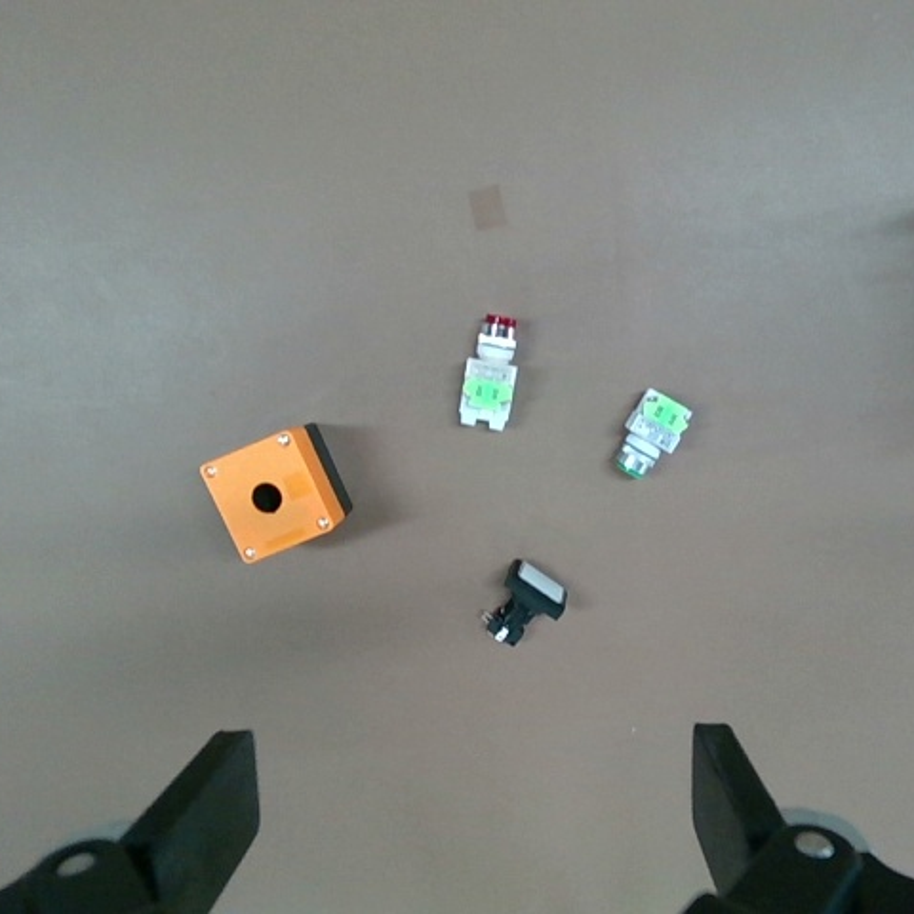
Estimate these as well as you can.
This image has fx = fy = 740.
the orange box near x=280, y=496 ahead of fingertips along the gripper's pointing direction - 0.367 m
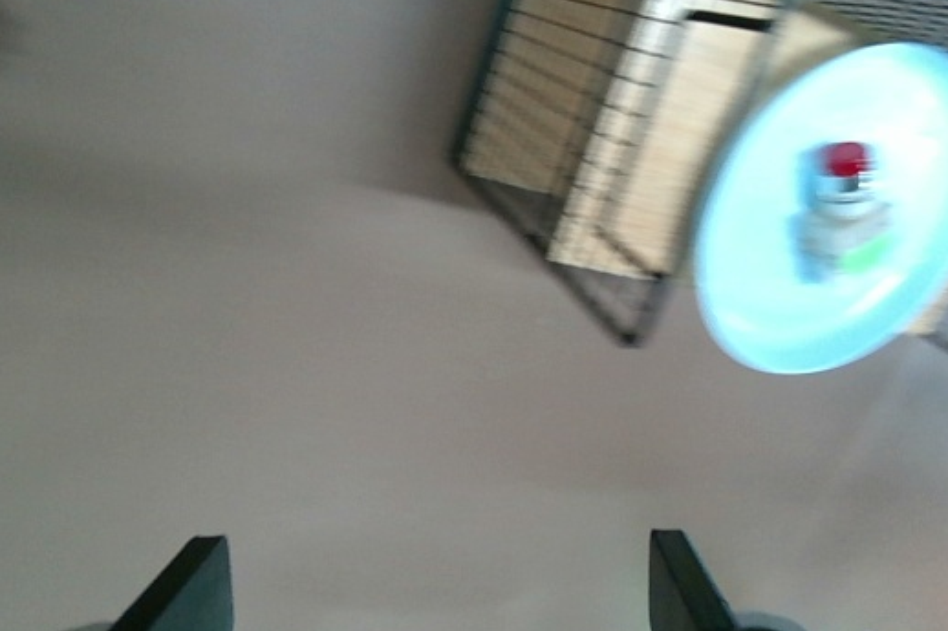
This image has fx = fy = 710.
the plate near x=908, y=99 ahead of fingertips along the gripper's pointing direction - 0.211 m
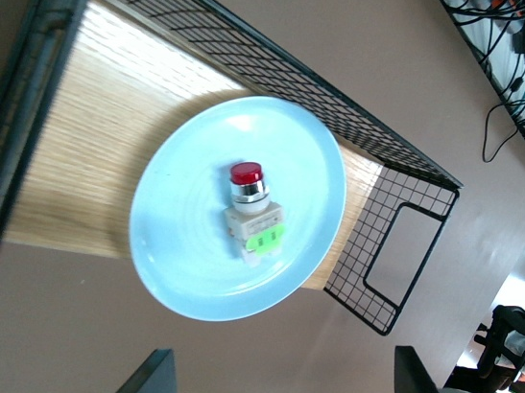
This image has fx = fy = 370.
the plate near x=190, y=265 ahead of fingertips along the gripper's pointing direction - 0.128 m
